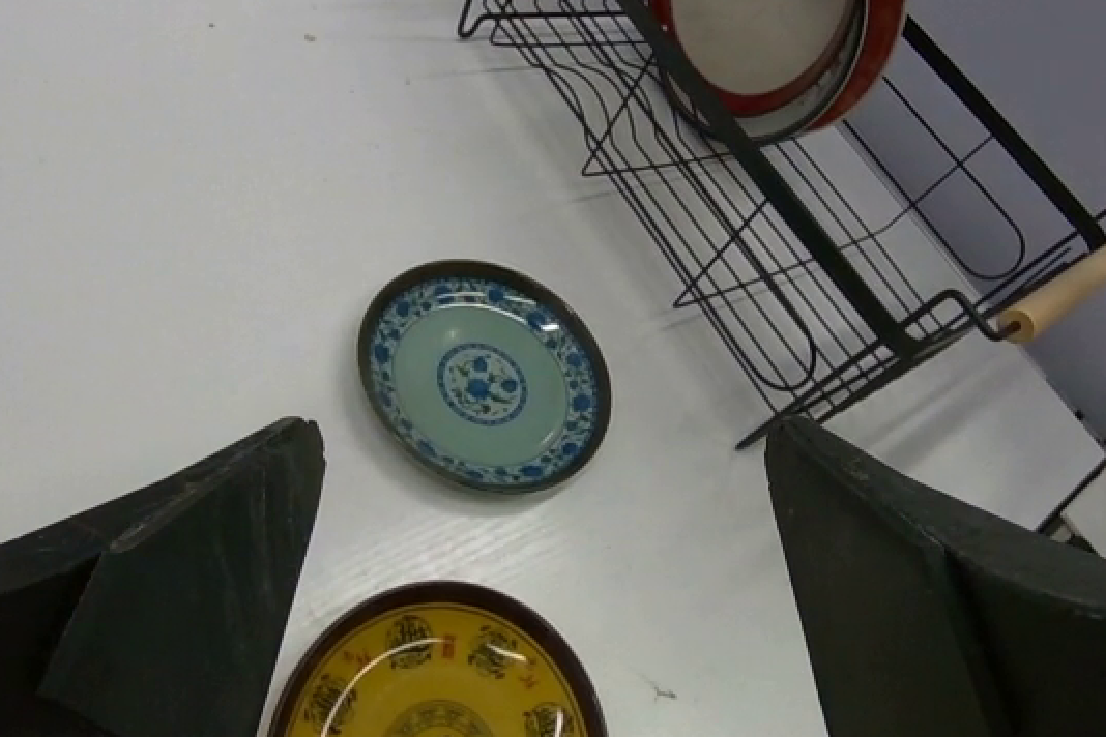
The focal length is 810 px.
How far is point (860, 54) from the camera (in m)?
0.541
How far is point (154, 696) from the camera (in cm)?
8.9
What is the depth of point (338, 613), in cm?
36.5
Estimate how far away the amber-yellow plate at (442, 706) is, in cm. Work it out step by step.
Physical size: about 14.2 cm
Opposite edges: (280, 701), (597, 701)
Apparent size = 597 - 280 = 317 px
Depth = focal length * physical size / apparent size = 810 * 14.2 / 317 = 36.3 cm
